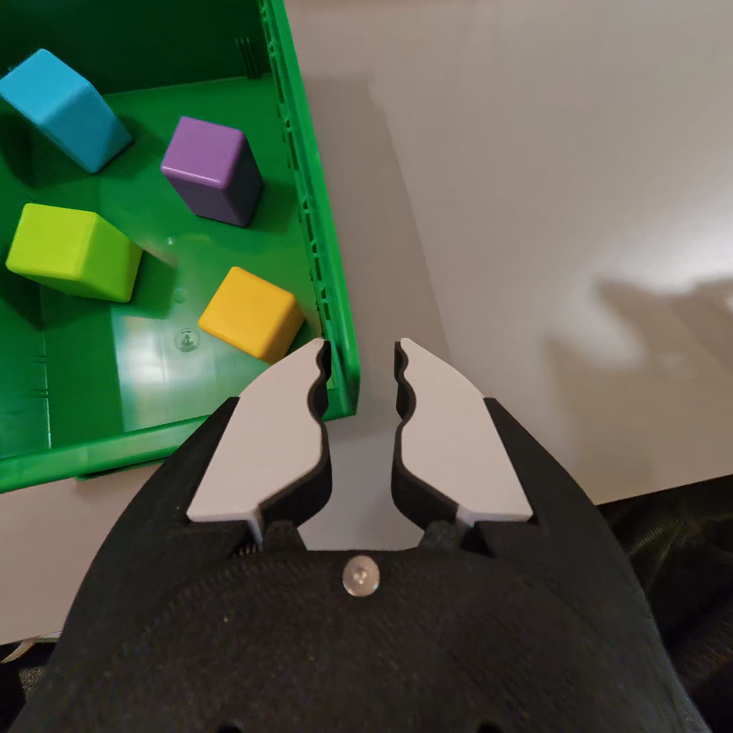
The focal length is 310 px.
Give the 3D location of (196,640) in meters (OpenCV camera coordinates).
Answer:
(-0.024, 0.038, 0.043)

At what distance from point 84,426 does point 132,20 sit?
0.882 feet

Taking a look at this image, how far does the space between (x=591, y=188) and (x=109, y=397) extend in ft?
1.27

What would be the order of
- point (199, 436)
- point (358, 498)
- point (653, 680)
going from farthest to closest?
point (358, 498) > point (199, 436) > point (653, 680)

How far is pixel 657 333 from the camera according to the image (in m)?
0.23

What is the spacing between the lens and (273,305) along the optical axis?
172 millimetres

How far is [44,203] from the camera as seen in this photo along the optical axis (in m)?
0.22

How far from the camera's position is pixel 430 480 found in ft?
0.23

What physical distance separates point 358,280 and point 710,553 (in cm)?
33.4

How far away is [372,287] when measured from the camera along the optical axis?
0.739ft

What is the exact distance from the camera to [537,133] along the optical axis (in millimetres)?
252

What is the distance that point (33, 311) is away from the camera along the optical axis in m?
0.20

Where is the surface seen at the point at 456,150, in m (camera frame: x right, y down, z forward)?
(0.072, -0.173, 0.247)

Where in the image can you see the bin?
[317, 246]

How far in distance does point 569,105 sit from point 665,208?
116 mm

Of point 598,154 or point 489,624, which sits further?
point 598,154

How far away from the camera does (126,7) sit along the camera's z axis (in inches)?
7.76

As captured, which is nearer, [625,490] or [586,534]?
[586,534]
